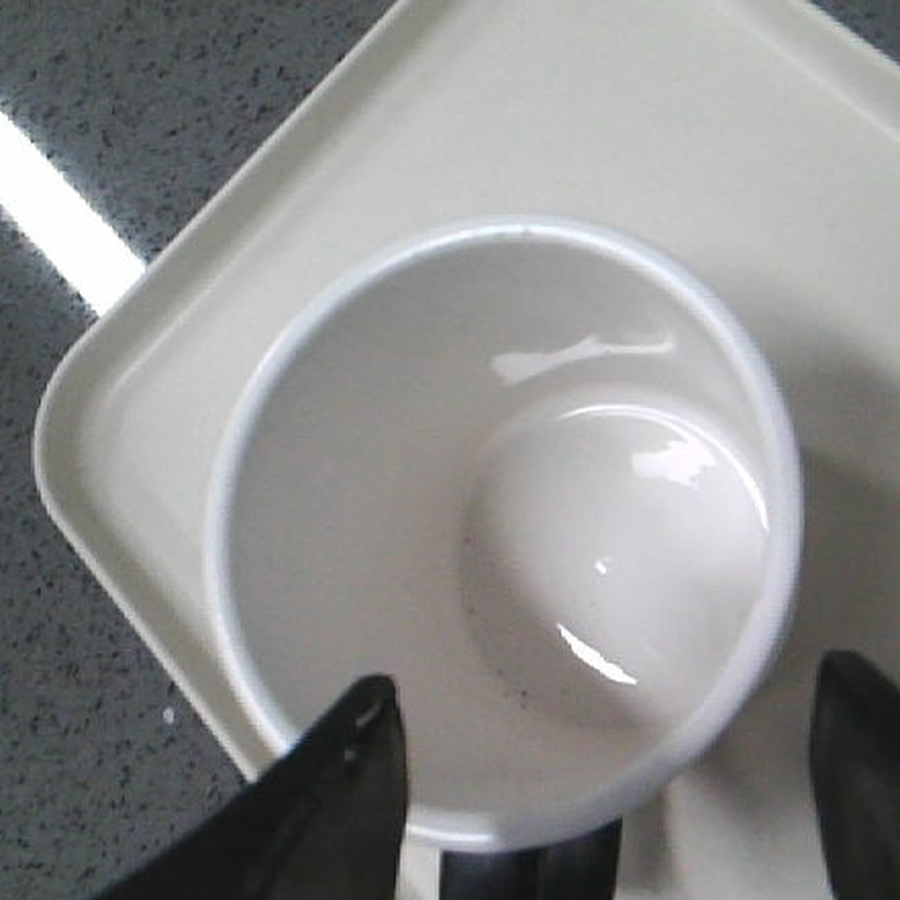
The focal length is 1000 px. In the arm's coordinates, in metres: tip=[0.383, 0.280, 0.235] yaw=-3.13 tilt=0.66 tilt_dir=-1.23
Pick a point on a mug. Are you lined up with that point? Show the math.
Mug: at (509, 470)
Spot straight below the gripper: (666, 739)
Offset right in the picture ≈ -0.046 m
Offset up in the picture ≈ 0.058 m
Picture right, in the arm's axes = (cos(yaw), sin(yaw)) = (cos(-3.13), sin(-3.13)) = (-1.000, -0.012)
Picture up, in the arm's axes = (-sin(yaw), cos(yaw)) = (0.012, -1.000)
Move = offset right · picture right + offset up · picture up = -0.046 · (-1.000, -0.012) + 0.058 · (0.012, -1.000) = (0.047, -0.057) m
Target = tip + move = (0.383, 0.280) + (0.047, -0.057) = (0.430, 0.223) m
Distance to move = √(0.047² + (-0.057)²) = 0.074 m
Lined up (within 0.02 m)? 0.074 ≥ 0.02, so no
